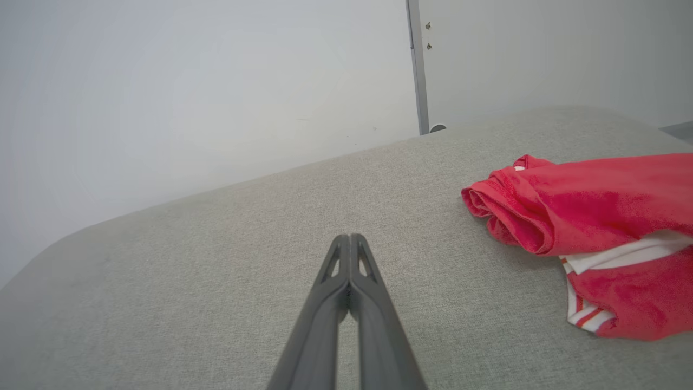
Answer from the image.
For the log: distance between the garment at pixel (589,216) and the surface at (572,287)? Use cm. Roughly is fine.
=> Looks like 5 centimeters.
